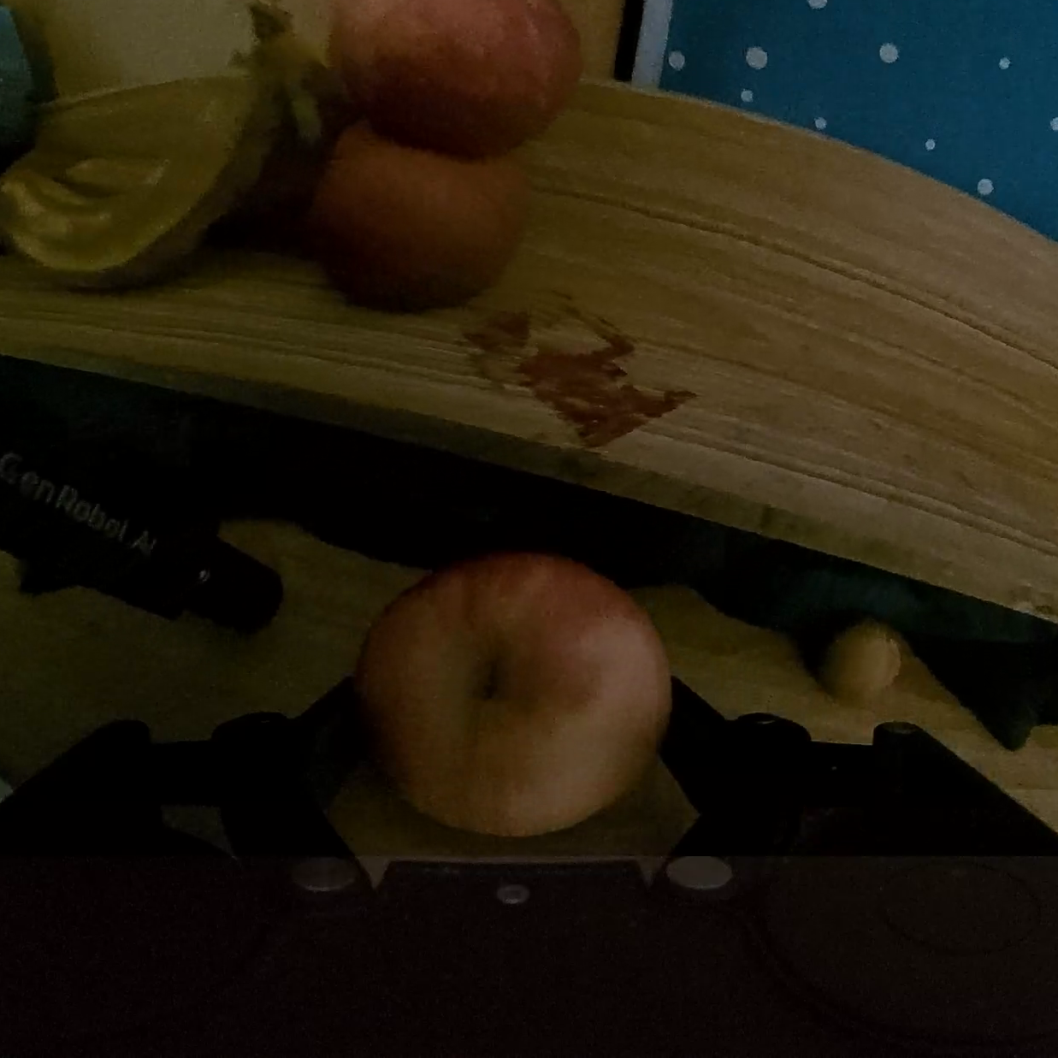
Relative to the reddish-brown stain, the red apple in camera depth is closer.
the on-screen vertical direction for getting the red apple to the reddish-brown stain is up
